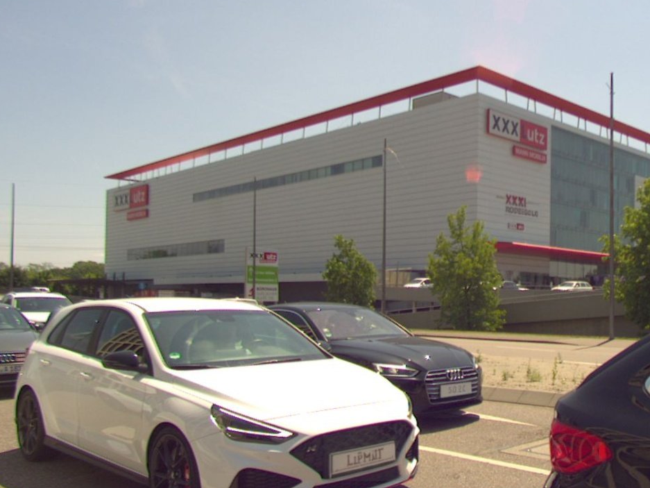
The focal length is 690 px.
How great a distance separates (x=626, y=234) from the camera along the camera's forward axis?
3318 centimetres

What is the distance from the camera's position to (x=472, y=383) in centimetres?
758

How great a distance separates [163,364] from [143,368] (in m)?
0.13

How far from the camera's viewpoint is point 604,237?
112ft

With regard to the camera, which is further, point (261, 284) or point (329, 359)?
point (261, 284)

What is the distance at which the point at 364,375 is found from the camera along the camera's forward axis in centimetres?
519

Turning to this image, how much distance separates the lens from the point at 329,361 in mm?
5492

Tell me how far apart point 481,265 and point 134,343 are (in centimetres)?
3782

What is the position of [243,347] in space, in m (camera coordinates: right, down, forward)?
(-0.74, 0.94, 6.63)

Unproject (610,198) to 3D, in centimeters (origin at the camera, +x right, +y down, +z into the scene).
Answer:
(1255, -201, 2907)

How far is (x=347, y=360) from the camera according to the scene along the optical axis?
5.64 metres

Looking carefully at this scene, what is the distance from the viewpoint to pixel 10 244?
6657 centimetres

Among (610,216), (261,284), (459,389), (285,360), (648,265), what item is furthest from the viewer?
(261,284)

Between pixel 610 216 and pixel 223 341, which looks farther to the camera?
pixel 610 216

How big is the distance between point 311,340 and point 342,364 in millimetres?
534

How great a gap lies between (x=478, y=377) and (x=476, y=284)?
34.4 m

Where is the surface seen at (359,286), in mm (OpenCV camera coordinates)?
(2664, 3024, 51373)

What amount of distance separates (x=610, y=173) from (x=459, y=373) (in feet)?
80.8

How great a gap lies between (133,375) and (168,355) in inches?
10.6

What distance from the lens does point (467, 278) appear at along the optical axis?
41.1 metres

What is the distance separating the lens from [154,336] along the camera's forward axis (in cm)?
541

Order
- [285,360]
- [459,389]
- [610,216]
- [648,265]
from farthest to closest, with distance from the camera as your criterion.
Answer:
[648,265], [610,216], [459,389], [285,360]

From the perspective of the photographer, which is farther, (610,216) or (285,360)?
(610,216)
